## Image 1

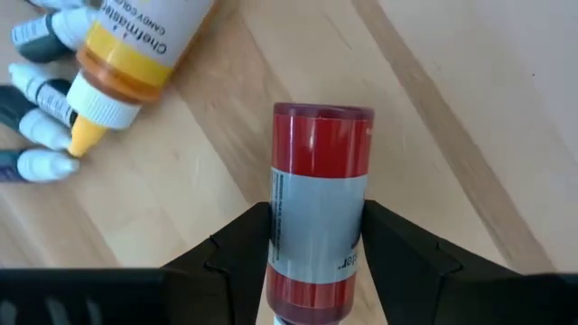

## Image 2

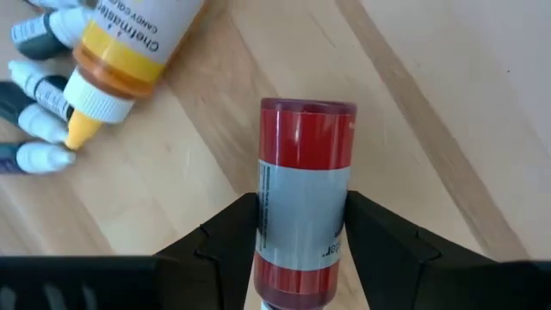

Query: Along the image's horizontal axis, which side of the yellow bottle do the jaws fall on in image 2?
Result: right
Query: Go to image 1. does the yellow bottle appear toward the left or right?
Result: left
